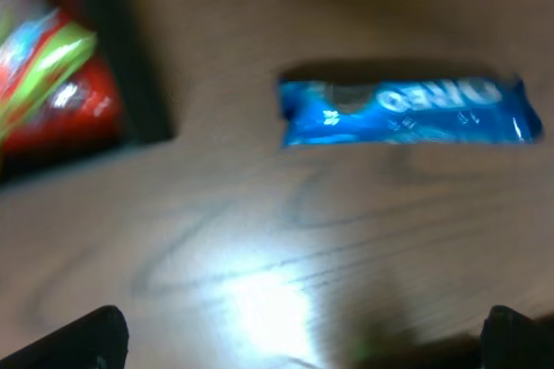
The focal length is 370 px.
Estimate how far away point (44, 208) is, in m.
0.29
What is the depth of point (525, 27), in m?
0.28
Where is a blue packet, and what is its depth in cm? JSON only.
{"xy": [469, 111], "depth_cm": 24.8}
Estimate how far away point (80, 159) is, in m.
0.28
